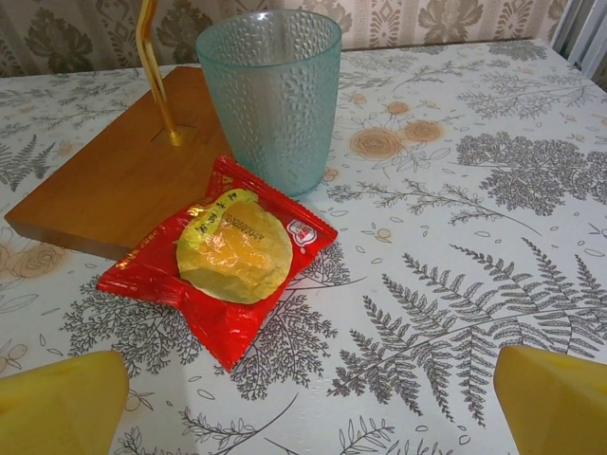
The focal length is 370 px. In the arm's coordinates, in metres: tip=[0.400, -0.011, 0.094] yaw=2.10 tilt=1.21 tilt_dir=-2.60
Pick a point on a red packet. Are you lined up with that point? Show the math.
Red packet: pixel (226, 326)
Spot straight below the gripper: (320, 450)
Offset right in the image: about -0.041 m
Offset up in the image: about 0.048 m
Image right, in the arm's axes = (cos(yaw), sin(yaw)) = (cos(2.10), sin(2.10)) = (-0.505, 0.863)
Image up, in the arm's axes = (-sin(yaw), cos(yaw)) = (-0.863, -0.505)
Move = offset right * image right + offset up * image up = -0.041 * (-0.505, 0.863) + 0.048 * (-0.863, -0.505) = (-0.021, -0.060) m
New position = tip + move = (0.400, -0.011) + (-0.021, -0.060) = (0.379, -0.071) m
Length of the move = sqrt((-0.021)^2 + (-0.060)^2) = 0.064 m
Lined up (within 0.02 m)? 0.064 >= 0.02, so no
